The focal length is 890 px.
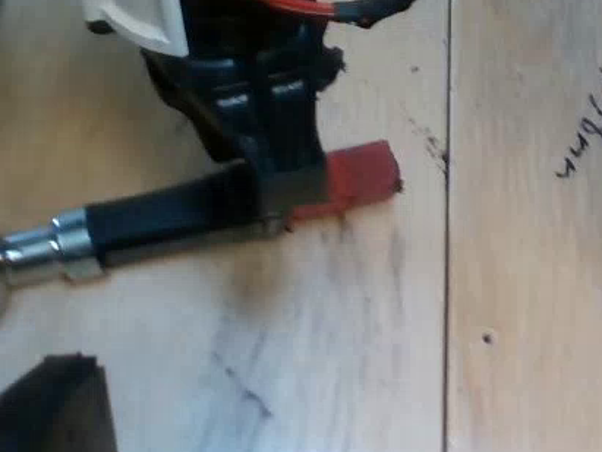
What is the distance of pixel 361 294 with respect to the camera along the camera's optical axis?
13.48 inches

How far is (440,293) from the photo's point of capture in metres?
0.344

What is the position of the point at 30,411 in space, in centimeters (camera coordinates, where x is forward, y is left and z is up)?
(9.9, 2.9, -2.0)

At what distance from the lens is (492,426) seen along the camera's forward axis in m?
0.321

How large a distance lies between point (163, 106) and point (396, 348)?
14.1 cm

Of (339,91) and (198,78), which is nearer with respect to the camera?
(198,78)

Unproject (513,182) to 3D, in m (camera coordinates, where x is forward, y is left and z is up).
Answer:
(0.369, -0.089, 0.019)

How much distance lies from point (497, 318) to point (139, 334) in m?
0.135

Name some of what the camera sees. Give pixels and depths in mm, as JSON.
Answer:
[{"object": "dark handle", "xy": [163, 218], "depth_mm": 330}, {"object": "metal holder", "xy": [53, 242], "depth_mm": 325}]

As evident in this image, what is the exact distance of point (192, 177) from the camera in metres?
0.361

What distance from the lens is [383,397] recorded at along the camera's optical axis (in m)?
0.324

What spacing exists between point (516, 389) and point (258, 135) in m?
0.146

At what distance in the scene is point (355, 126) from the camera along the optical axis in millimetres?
377

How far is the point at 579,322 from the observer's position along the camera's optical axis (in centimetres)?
34.1

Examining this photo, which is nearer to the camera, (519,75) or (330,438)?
(330,438)

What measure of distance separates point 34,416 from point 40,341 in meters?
0.238

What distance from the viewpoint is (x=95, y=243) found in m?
0.325

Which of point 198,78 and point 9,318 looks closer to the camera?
point 198,78
